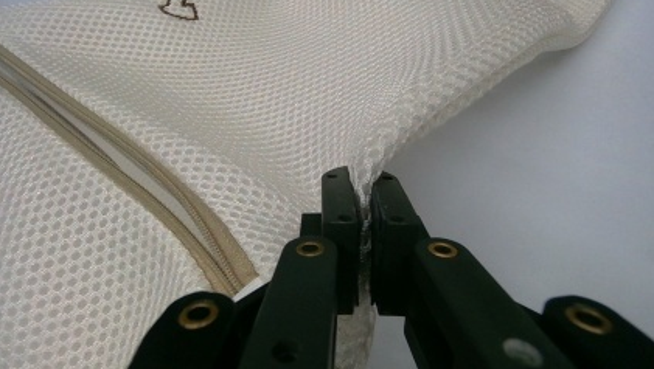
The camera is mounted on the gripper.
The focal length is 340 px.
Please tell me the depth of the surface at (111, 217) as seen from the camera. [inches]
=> Relative to the camera, the surface at (111, 217) sits at a depth of 5 in.
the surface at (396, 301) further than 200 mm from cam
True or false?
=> False.
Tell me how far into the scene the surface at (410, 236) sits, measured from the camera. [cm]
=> Seen from the camera, the surface at (410, 236) lies at a depth of 7 cm.
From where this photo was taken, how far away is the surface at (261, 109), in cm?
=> Seen from the camera, the surface at (261, 109) lies at a depth of 17 cm.
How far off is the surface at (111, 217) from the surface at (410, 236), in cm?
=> The surface at (410, 236) and the surface at (111, 217) are 10 cm apart.
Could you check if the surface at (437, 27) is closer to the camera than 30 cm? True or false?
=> True.
